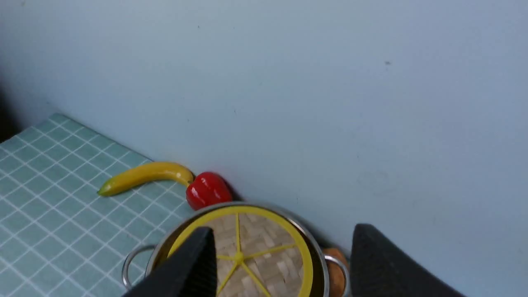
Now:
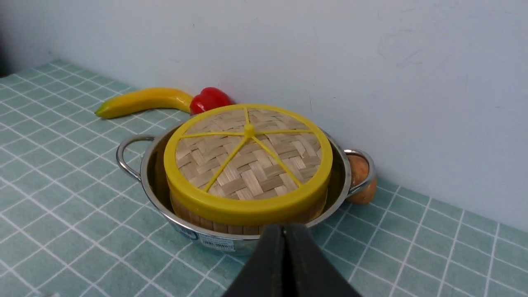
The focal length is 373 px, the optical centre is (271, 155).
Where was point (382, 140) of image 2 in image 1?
hidden
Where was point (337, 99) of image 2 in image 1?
[319, 206]
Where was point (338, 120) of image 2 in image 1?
[321, 220]
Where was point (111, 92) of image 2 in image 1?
[110, 159]
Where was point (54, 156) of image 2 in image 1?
[64, 245]
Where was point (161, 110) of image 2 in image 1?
[159, 182]
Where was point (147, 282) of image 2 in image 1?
out of view
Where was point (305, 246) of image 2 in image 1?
on the gripper
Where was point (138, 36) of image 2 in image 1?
[133, 122]
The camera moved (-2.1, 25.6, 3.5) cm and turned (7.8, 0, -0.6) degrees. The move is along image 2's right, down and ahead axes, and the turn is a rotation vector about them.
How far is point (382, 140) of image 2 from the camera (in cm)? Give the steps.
Match in image 1: hidden, so can't triangulate
Depth by eye ≈ 57.3 cm
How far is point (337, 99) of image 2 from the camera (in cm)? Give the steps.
Match in image 1: (319, 206)
Lens distortion: small
Corrected for the turn = (319, 206) rotated by (-7.8, 0, 0.6) degrees = (320, 260)
Shift in y = 260 − 99 = 161 px
Pixels from centre = 260 − 155 = 105 px
Depth = (focal length × move down − pixels from centre × move ahead) / shift = (373 × 25.6 − 105 × 3.5) / 161 = (9548.8 − 367.5) / 161 = 9181.3 / 161 = 57.0 cm
